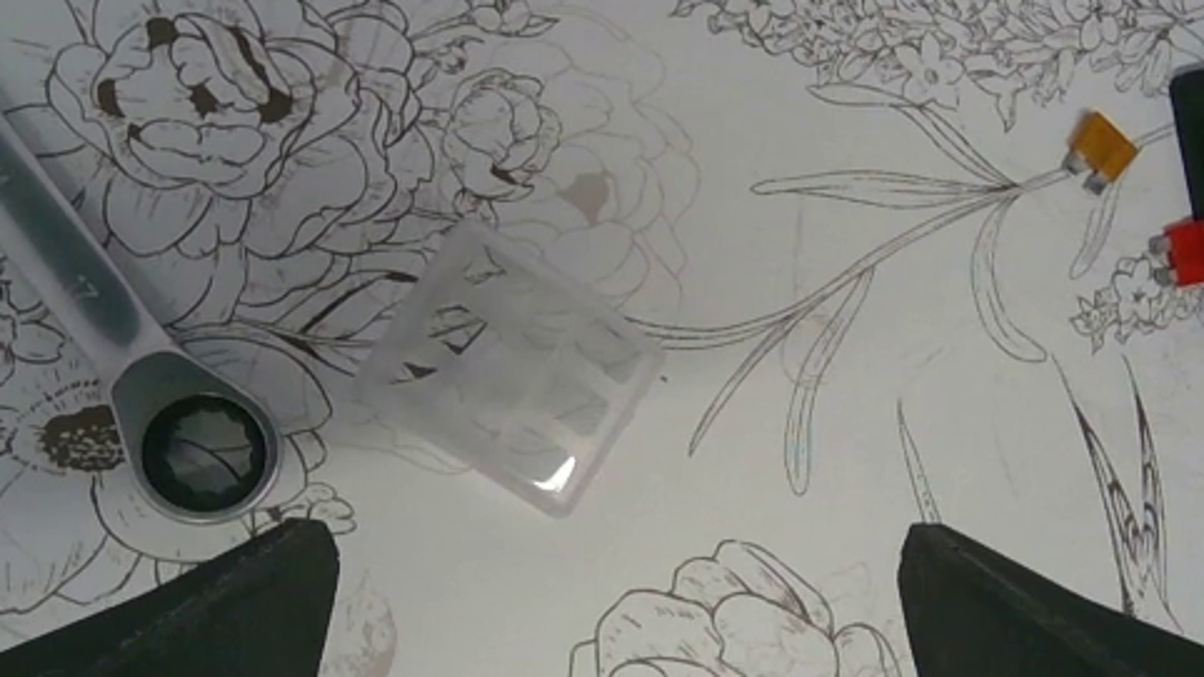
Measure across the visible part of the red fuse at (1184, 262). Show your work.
Physical size ≈ 2.0 cm
Edges: (1176, 222), (1189, 286)
Size in pixels = √((1189 - 1176)² + (286 - 222)²) = 65 px
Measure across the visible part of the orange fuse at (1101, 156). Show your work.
Physical size ≈ 2.0 cm
Edges: (1075, 130), (1121, 176)
Size in pixels = √((1121 - 1075)² + (176 - 130)²) = 65 px
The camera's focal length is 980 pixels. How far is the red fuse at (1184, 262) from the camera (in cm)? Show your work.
Distance = focal length · physical size / size in pixels = 980 · 2.0 / 65 = 30.2 cm
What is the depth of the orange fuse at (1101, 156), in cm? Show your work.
Distance = focal length · physical size / size in pixels = 980 · 2.0 / 65 = 30.2 cm
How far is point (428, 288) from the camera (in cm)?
24.0
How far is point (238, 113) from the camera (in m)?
0.227
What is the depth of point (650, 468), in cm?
25.8
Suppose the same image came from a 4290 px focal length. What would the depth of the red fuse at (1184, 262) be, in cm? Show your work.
Distance = focal length · physical size / size in pixels = 4290 · 2.0 / 65 = 132.0 cm
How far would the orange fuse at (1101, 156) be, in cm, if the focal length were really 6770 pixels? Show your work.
Distance = focal length · physical size / size in pixels = 6770 · 2.0 / 65 = 208.3 cm
